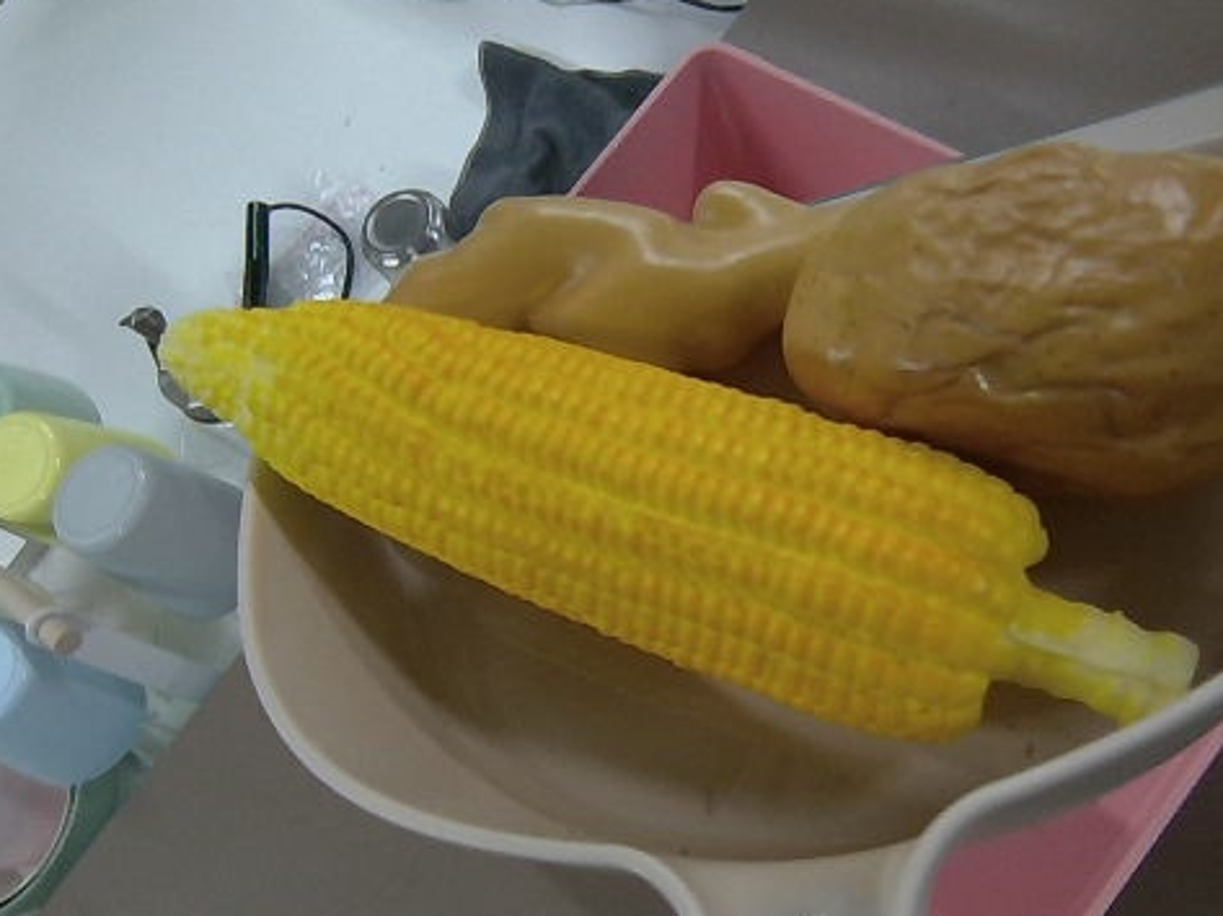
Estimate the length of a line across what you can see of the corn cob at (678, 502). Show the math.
Real span ≈ 4.0 cm
Edge pixels: (633, 645), (716, 386)
Span in pixels = √((716 − 633)² + (645 − 386)²) = 272 px
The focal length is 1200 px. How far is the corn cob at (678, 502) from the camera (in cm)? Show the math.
Depth = focal length × real span / span in pixels = 1200 × 4.0 / 272 = 17.6 cm
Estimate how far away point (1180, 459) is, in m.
0.170
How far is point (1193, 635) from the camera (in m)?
0.189
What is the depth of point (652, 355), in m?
0.195
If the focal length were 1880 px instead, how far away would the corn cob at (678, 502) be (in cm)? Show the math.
Depth = focal length × real span / span in pixels = 1880 × 4.0 / 272 = 27.6 cm
